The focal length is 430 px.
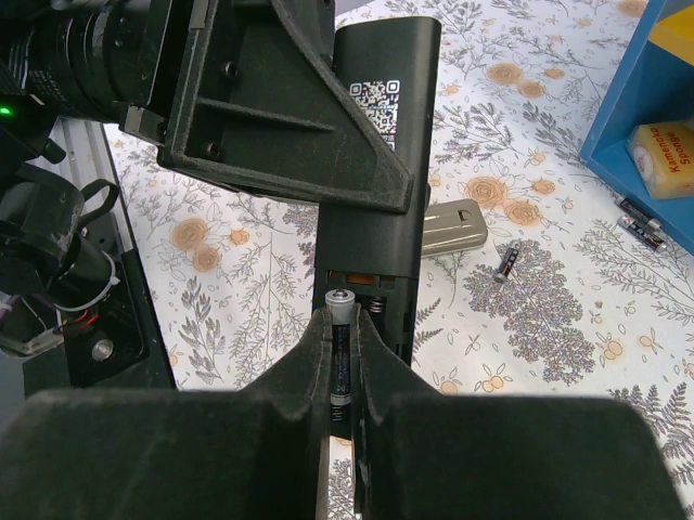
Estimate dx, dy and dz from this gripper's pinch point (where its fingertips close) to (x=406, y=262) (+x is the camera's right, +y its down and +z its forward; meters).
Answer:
(0.021, -0.020, -0.008)

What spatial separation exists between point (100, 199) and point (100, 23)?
0.36m

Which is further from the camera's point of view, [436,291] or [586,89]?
[586,89]

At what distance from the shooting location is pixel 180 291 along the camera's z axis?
0.41 metres

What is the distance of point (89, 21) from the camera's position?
177mm

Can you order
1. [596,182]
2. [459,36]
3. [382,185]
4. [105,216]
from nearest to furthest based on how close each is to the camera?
1. [382,185]
2. [596,182]
3. [105,216]
4. [459,36]

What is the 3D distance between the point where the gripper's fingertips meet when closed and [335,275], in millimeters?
16

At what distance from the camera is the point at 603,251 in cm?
36.8

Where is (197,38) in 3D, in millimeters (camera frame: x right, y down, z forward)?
(-52, -79, 147)

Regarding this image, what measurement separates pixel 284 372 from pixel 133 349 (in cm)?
34.3

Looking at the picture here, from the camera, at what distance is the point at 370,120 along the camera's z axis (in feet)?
0.48

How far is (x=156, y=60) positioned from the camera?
148 mm

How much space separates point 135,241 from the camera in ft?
1.48

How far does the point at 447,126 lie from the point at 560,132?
0.12m

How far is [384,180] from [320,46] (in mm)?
77

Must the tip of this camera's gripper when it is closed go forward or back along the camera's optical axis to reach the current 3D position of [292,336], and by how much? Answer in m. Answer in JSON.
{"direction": "forward", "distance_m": 0.219}

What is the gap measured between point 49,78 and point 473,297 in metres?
0.32

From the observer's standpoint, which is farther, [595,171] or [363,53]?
[595,171]

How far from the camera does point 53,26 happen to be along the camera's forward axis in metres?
0.18

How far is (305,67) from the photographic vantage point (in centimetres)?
14.8

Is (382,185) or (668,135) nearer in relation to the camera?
(382,185)

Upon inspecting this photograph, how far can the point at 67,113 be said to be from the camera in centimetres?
21.1

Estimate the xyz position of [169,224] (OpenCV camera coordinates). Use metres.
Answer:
(-0.189, -0.043, 0.453)

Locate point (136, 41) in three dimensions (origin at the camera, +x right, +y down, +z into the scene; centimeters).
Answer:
(-8.4, -8.8, 16.7)

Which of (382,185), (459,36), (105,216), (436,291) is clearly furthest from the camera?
(459,36)

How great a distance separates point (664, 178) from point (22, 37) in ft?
1.47

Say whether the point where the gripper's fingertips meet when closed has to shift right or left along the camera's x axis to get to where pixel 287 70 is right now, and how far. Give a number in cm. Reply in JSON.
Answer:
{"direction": "left", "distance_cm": 2.0}
